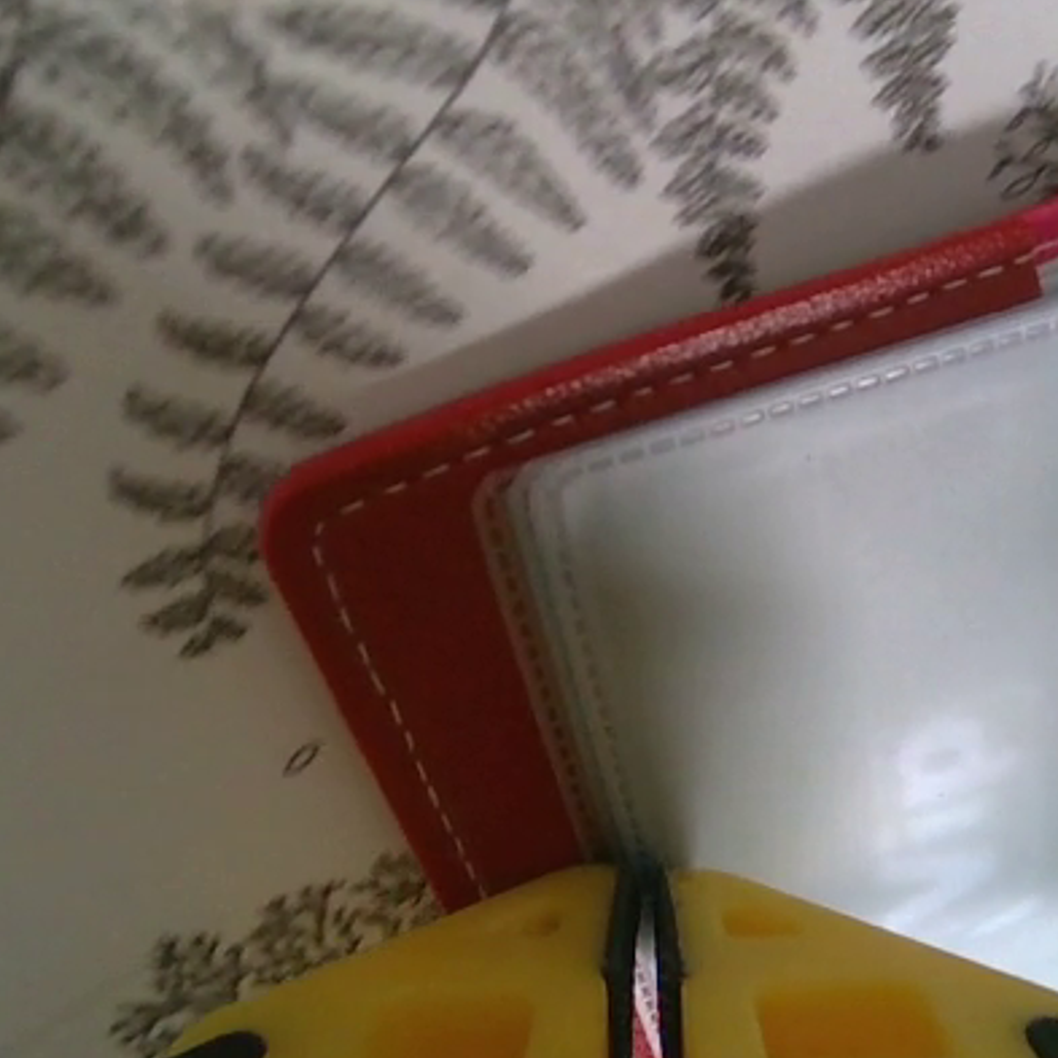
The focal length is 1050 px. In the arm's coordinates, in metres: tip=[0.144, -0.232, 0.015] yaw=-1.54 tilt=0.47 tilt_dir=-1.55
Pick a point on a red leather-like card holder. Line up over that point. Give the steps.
Red leather-like card holder: pixel (424, 663)
Spot straight below the gripper: (616, 874)
Offset right in the image ~ -0.016 m
Offset up in the image ~ 0.030 m
Image right, in the arm's axes = (cos(yaw), sin(yaw)) = (cos(-1.54), sin(-1.54)) = (0.031, -1.000)
Image up, in the arm's axes = (-sin(yaw), cos(yaw)) = (1.000, 0.031)
Move = offset right * image right + offset up * image up = -0.016 * (0.031, -1.000) + 0.030 * (1.000, 0.031) = (0.030, 0.017) m
Target = tip + move = (0.144, -0.232) + (0.030, 0.017) = (0.174, -0.215) m
Length of the move = sqrt(0.030**2 + 0.017**2) = 0.034 m
Already lined up (within 0.02 m)? 0.034 >= 0.02, so no
